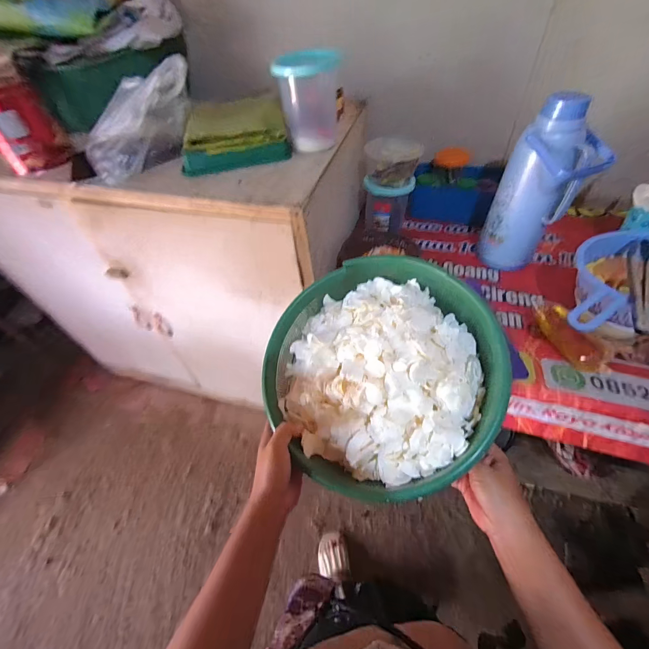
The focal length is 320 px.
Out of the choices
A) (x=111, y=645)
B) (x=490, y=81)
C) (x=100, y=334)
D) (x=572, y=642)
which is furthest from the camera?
(x=100, y=334)

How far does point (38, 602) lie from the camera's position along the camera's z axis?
1.14 meters

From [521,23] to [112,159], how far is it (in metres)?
1.02

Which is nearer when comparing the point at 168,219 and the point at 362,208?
the point at 168,219

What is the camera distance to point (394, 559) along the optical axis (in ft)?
3.54

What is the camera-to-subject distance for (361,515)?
45.59 inches

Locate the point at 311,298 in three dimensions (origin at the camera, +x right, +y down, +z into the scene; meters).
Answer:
(-0.020, -0.040, 0.498)

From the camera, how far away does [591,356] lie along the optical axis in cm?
60.9

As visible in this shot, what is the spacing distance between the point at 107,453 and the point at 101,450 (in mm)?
47

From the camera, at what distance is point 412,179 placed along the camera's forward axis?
2.845 feet

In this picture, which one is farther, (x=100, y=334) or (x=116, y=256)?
(x=100, y=334)

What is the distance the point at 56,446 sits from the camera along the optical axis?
1471 mm

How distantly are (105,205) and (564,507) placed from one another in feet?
5.45

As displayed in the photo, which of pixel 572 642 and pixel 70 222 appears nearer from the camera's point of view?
pixel 572 642

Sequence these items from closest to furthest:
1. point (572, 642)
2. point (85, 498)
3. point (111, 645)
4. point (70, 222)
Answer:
1. point (572, 642)
2. point (70, 222)
3. point (111, 645)
4. point (85, 498)

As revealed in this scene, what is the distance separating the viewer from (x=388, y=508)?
1.15 metres

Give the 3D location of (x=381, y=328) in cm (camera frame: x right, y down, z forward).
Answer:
(7.8, 0.5, 44.6)

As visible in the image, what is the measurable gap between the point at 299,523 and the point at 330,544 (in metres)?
0.13

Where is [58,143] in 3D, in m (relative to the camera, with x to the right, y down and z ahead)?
(-0.636, -0.432, 0.772)

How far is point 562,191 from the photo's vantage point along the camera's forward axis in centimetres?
66.6

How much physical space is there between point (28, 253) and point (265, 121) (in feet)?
3.74

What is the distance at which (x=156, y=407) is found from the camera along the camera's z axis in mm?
1537

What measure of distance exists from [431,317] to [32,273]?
1581mm
